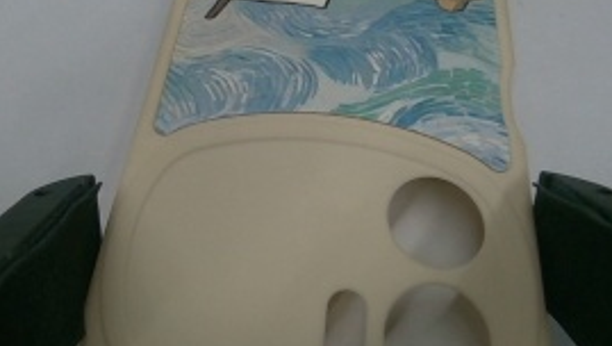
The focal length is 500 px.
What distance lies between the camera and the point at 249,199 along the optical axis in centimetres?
8.6

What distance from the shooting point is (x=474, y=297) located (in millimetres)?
83

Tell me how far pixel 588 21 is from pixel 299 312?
0.115 metres

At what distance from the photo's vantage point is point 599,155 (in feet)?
0.397

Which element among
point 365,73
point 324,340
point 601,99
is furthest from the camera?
point 601,99

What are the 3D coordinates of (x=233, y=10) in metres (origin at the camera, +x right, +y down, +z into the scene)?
(-0.016, -0.036, 0.106)

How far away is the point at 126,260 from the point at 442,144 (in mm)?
60

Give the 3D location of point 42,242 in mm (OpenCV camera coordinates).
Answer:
(-37, 10, 66)

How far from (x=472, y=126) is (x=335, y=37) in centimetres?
3.2

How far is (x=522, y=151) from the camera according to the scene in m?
0.094

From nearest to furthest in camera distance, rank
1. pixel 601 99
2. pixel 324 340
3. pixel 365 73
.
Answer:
pixel 324 340 → pixel 365 73 → pixel 601 99

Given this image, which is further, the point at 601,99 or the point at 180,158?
the point at 601,99

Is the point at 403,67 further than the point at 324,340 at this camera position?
Yes

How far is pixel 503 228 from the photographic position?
0.287ft

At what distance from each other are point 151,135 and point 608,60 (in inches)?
4.58

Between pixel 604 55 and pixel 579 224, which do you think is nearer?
pixel 579 224

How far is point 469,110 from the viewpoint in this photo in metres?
0.096

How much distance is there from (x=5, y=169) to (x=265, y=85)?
6.4cm

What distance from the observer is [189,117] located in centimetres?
9.3

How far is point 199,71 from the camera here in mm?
98

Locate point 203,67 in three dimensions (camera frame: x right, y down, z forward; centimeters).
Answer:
(-2.1, -2.2, 9.9)

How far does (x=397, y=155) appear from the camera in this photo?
90 millimetres

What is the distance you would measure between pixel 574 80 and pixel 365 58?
62 millimetres
